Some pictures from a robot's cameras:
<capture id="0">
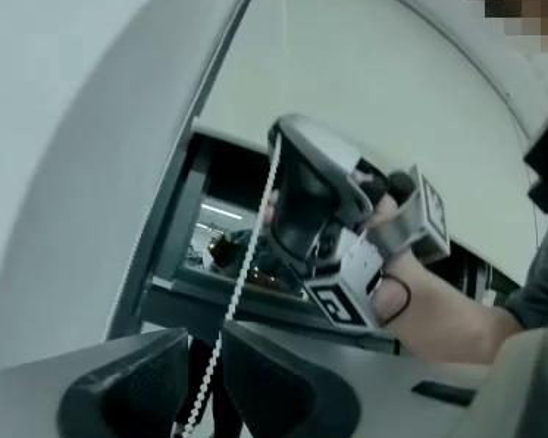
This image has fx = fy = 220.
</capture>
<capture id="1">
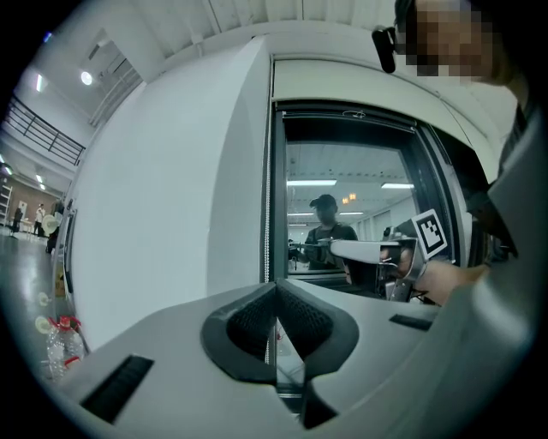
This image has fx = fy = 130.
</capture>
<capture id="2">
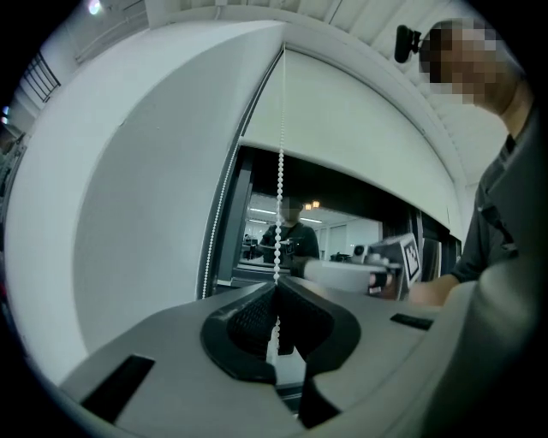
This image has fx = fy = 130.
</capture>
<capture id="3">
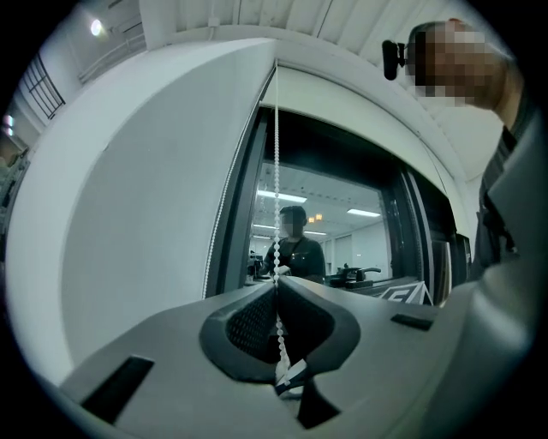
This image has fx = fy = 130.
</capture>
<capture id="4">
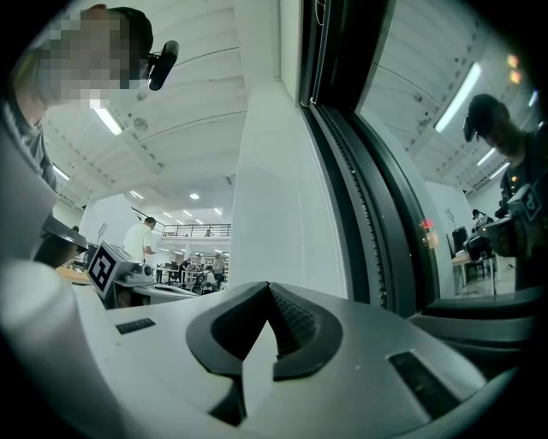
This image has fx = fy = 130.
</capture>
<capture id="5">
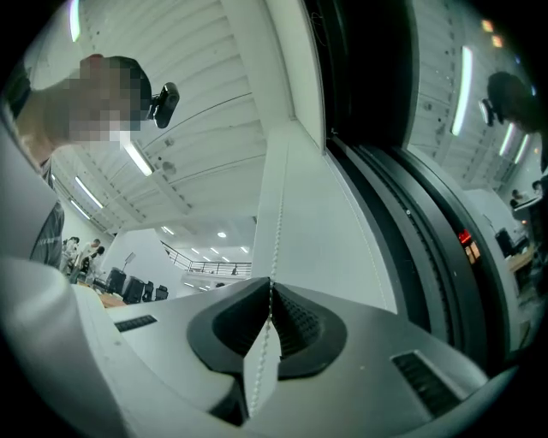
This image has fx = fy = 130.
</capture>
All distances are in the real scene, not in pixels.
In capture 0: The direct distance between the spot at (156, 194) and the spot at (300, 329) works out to 346 mm.
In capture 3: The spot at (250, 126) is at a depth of 360 mm.
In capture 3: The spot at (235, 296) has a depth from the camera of 75 mm.
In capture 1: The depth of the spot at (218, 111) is 173 mm.
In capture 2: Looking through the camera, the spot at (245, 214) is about 318 mm away.
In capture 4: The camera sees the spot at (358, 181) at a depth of 240 mm.
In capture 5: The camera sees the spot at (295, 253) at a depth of 234 mm.
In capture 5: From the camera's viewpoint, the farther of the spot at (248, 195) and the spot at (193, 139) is the spot at (248, 195).
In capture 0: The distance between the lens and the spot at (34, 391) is 26 mm.
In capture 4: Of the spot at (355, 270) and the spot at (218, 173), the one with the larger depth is the spot at (218, 173).
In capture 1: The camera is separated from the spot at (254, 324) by 74 mm.
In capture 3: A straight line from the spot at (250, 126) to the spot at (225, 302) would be 456 mm long.
